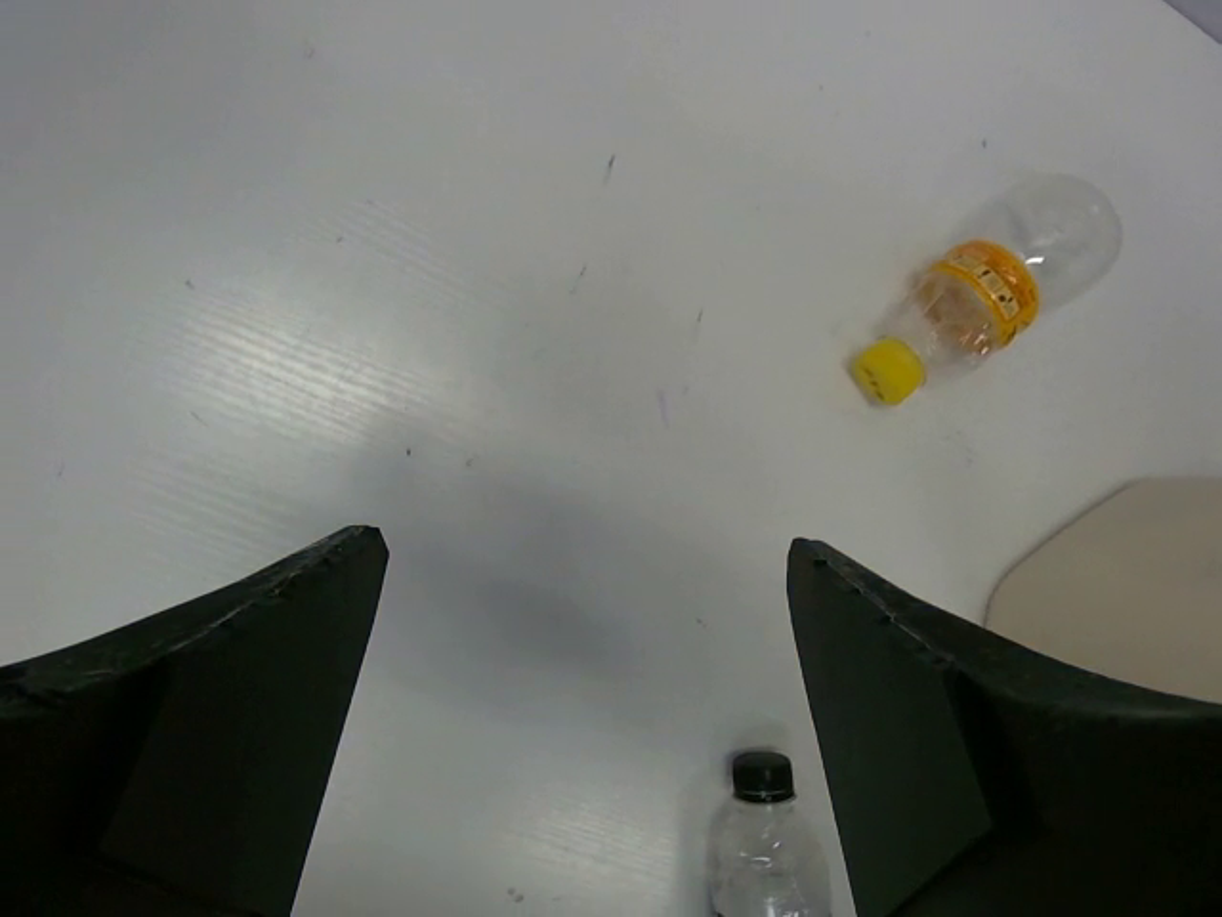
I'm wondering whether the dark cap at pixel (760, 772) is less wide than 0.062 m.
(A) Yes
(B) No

A

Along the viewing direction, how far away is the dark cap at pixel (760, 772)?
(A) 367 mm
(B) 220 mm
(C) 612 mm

A

